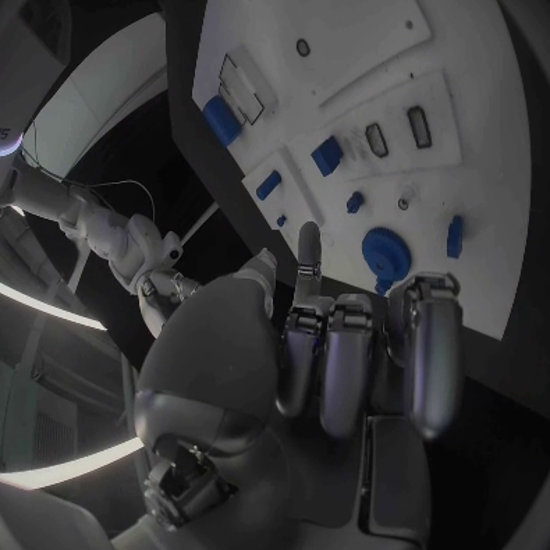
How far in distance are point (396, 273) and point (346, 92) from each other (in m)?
0.143

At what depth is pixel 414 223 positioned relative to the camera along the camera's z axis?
0.137 m

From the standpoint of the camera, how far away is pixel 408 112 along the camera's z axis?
0.085 m

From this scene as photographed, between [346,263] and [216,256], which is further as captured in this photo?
[216,256]

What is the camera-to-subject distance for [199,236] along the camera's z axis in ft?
3.944

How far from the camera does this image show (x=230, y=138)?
0.782ft

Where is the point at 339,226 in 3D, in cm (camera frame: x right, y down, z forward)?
(7.8, -4.7, 22.3)

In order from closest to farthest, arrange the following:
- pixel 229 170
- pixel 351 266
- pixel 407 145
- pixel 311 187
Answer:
pixel 407 145 → pixel 311 187 → pixel 351 266 → pixel 229 170

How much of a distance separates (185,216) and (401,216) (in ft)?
4.076

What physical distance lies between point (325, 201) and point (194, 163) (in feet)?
1.682

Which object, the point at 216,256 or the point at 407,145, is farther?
the point at 216,256

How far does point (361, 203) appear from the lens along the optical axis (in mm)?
169

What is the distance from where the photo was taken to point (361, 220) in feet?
0.617

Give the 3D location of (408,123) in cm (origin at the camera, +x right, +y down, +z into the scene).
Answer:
(8.5, -7.7, 9.0)

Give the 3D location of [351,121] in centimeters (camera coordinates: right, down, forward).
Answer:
(5.9, -9.3, 12.2)

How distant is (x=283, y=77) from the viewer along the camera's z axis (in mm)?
139

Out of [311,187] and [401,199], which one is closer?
[401,199]

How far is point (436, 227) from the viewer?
12.0 centimetres

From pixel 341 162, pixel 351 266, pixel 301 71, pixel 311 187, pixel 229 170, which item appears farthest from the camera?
pixel 229 170

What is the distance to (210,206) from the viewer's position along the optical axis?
1.159m

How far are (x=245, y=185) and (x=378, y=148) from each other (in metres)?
0.244

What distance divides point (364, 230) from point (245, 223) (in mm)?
390

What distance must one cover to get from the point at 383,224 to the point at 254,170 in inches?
7.57
